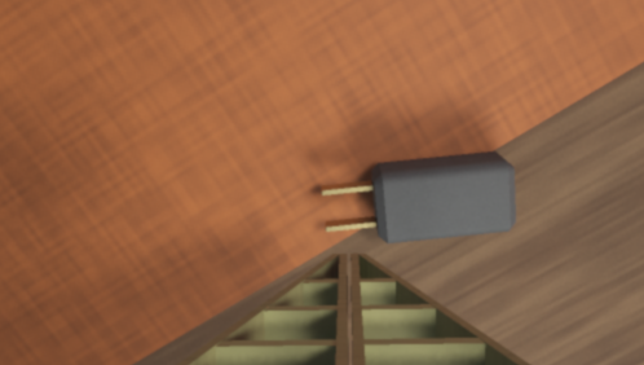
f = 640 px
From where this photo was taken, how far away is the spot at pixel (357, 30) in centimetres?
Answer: Approx. 20.9 centimeters.
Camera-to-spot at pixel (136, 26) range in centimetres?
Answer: Approx. 20.9 centimeters.
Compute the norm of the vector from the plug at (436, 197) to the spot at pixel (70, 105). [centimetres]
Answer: Approx. 12.5 centimeters.
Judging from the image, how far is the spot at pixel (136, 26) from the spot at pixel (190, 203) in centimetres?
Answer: Approx. 6.2 centimeters.
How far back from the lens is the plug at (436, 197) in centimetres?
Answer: Approx. 20.6 centimeters.
